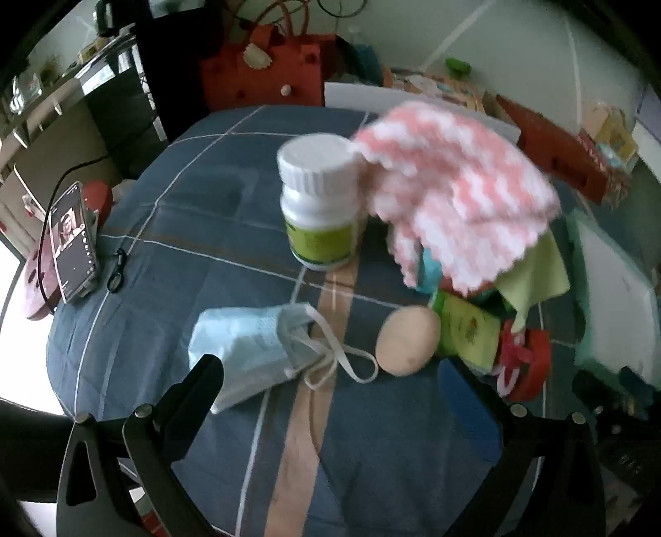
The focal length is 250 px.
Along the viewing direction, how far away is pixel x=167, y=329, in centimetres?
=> 17.6
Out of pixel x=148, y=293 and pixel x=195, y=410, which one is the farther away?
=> pixel x=148, y=293
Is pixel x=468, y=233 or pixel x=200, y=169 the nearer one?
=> pixel x=468, y=233
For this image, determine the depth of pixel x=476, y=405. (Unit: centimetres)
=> 6.9
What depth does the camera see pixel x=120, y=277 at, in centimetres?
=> 19.7
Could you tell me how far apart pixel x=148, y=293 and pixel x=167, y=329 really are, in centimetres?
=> 4.7
